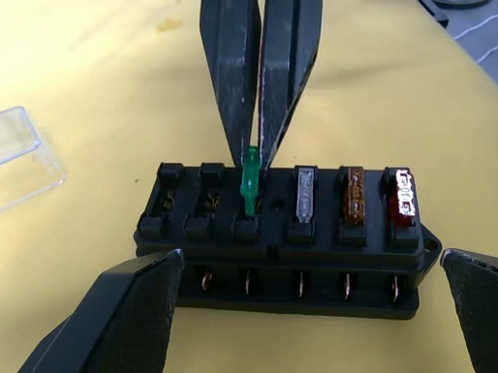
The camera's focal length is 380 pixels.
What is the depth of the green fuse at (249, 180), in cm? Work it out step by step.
Real size ~ 2.3 cm
Opposite edges: (247, 215), (253, 145)
Size in the image = sqrt((253 - 247)**2 + (215 - 145)**2) = 70 px
Distance from the camera = focal length * real size / size in the image = 380 * 2.3 / 70 = 12.5 cm
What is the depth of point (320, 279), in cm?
12.7
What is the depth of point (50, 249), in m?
0.158
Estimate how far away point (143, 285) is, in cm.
7.6
